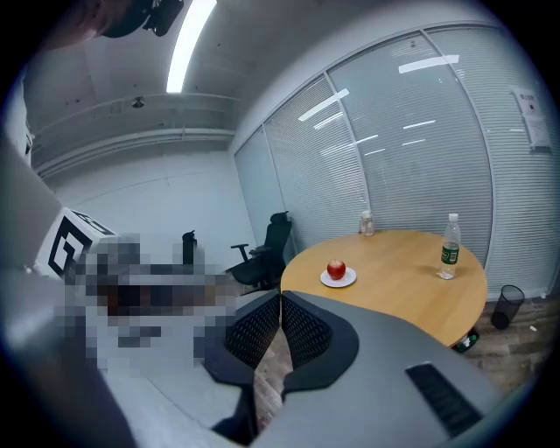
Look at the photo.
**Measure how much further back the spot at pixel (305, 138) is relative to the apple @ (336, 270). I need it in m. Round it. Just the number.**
0.8

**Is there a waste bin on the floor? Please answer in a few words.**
Yes, there is.

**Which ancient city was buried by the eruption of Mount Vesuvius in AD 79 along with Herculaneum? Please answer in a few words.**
The city of Pompeii

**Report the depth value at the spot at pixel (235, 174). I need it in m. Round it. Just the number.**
2.4

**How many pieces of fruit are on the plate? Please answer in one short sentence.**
There is one piece of fruit on the plate.

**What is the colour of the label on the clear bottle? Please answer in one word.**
Green

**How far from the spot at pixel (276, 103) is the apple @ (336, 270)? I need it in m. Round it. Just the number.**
2.0

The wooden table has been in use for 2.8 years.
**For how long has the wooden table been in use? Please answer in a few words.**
2.8 years

